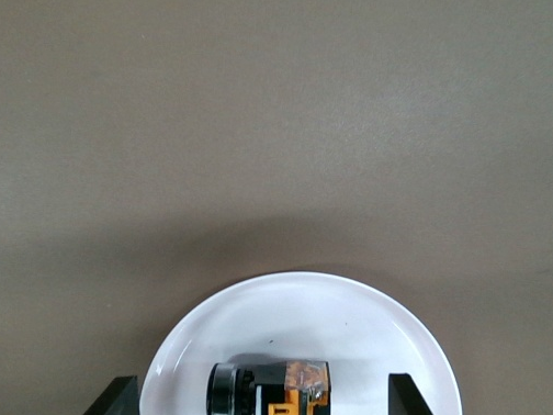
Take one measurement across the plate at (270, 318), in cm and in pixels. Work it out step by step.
Real size: about 17.6 cm
Edge pixels: (145, 380), (454, 380)
Size in the image = 454 - 145 = 309 px
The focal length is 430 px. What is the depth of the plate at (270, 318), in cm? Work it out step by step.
Distance = focal length * real size / size in the image = 430 * 17.6 / 309 = 24.5 cm
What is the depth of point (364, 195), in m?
0.246
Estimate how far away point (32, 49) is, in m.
0.239
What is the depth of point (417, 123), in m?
0.241
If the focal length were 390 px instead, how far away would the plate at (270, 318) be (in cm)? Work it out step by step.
Distance = focal length * real size / size in the image = 390 * 17.6 / 309 = 22.2 cm
